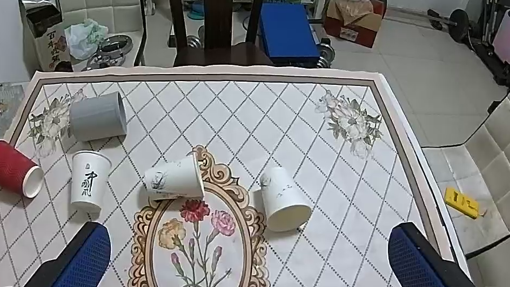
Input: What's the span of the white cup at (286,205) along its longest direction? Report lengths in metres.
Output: 0.105 m
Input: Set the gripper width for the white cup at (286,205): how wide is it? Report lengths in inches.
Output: 2.6 in
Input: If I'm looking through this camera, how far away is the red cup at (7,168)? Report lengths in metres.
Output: 0.475 m
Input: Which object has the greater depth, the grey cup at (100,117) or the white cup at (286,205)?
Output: The grey cup
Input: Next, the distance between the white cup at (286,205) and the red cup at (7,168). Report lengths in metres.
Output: 0.486 m
